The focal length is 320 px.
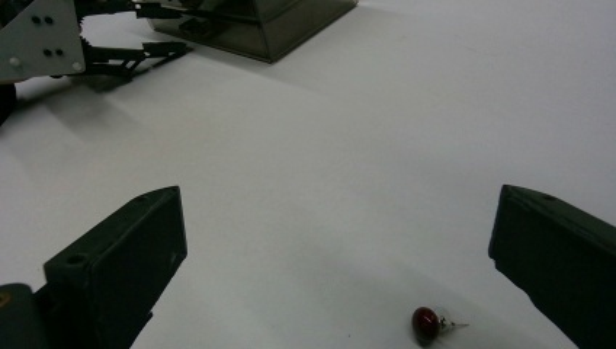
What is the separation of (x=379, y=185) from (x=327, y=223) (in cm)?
3.5

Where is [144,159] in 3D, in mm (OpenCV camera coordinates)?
(-116, -11, 224)

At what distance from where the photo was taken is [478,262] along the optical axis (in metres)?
0.13

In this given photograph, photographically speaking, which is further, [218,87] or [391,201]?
[218,87]

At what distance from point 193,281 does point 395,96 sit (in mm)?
170

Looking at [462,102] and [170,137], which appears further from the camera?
[170,137]

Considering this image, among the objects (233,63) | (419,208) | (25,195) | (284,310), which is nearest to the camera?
(284,310)

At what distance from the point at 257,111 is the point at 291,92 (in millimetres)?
31

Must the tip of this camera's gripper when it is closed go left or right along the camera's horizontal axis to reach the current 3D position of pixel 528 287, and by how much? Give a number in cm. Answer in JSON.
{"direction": "right", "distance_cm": 4.5}

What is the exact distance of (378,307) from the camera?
126 mm

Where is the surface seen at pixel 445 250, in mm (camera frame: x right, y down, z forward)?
(60, 33, 137)

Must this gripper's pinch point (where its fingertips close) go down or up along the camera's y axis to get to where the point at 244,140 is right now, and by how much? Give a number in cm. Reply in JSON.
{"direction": "up", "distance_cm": 3.0}

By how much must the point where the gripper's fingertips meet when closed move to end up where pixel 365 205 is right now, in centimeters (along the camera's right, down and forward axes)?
(2.1, 1.0, 4.9)

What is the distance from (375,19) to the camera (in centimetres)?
30.9

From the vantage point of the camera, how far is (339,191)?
0.17m

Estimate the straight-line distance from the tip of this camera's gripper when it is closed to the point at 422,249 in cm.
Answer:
5.7

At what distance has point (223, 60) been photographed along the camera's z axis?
12.24 inches

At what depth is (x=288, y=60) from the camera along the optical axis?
28.5 centimetres

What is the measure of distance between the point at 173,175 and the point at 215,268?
8.2 cm

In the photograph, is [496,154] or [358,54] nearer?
[496,154]

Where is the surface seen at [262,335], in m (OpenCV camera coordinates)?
(-0.018, 0.065, 0.127)

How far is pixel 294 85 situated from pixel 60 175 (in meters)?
0.19

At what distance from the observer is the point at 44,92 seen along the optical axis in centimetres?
34.5

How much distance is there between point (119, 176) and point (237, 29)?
6.32 inches

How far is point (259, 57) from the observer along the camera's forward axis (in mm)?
288

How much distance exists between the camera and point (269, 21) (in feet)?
0.85

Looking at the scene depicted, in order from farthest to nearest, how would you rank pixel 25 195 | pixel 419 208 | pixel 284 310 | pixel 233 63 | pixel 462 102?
pixel 233 63, pixel 25 195, pixel 462 102, pixel 419 208, pixel 284 310
